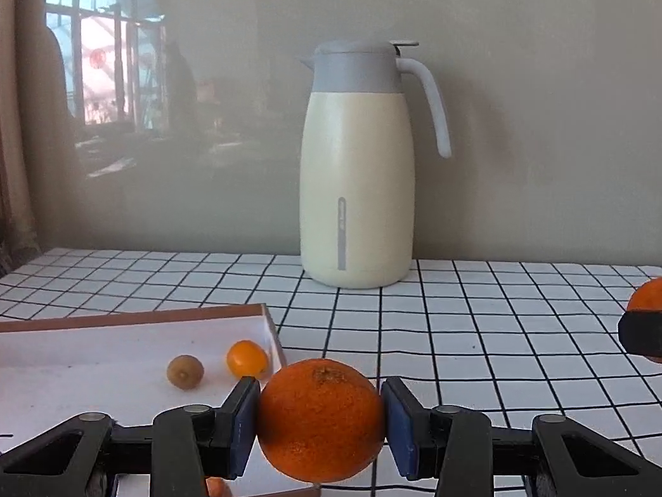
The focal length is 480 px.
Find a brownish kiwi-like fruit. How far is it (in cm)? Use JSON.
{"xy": [184, 371], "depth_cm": 34.1}
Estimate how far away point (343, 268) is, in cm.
52.0
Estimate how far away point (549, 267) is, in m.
0.585
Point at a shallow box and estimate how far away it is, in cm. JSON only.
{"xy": [81, 336], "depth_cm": 36.5}
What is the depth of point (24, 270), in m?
0.597
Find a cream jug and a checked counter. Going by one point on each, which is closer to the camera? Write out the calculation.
Cream jug: at (357, 171), depth ≈ 48.7 cm
Checked counter: at (512, 343), depth ≈ 41.1 cm
Compare the depths: 41.1 < 48.7
Closer to the camera: checked counter
